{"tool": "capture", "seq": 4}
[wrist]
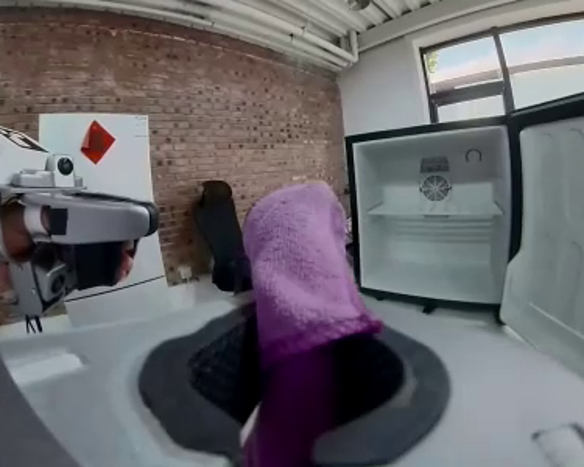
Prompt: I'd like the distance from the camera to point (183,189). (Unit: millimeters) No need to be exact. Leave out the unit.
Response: 1630

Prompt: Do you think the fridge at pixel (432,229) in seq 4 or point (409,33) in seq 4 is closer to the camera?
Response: fridge at pixel (432,229) in seq 4

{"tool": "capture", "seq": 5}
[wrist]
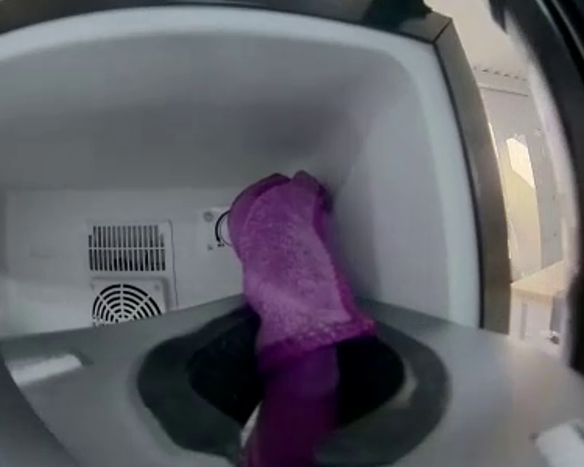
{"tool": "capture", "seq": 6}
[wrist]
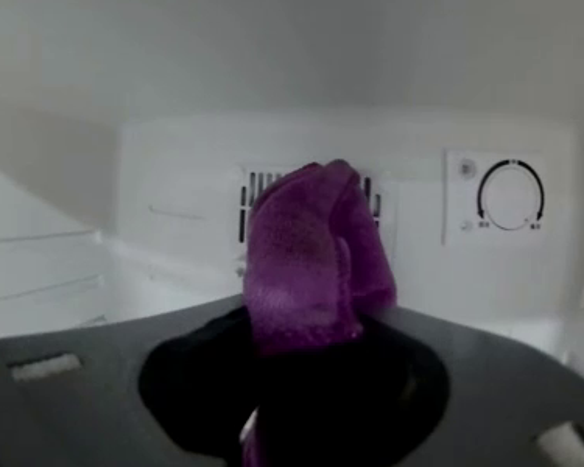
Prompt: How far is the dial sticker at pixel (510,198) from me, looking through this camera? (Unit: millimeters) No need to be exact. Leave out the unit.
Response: 95

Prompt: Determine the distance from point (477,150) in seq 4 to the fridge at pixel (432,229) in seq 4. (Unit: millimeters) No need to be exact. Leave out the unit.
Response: 270

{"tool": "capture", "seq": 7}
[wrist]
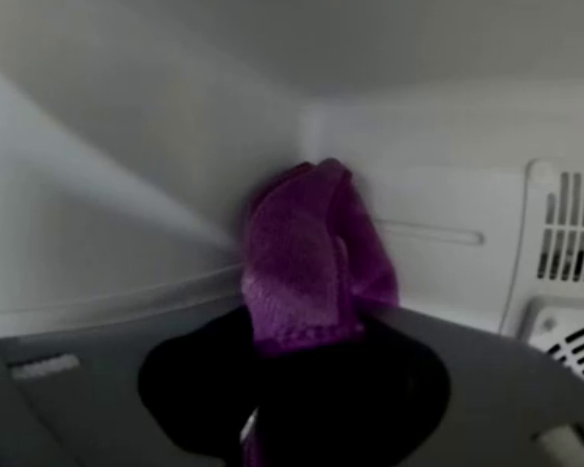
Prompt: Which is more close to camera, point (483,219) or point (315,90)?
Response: point (483,219)

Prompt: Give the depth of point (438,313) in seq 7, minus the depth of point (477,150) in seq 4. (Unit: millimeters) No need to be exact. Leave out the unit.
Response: -408

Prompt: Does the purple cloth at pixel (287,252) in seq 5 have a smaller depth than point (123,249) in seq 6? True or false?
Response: true

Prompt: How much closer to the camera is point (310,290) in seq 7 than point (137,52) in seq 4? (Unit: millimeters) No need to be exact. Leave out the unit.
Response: 1097

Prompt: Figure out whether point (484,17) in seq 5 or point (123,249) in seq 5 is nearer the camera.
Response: point (123,249) in seq 5

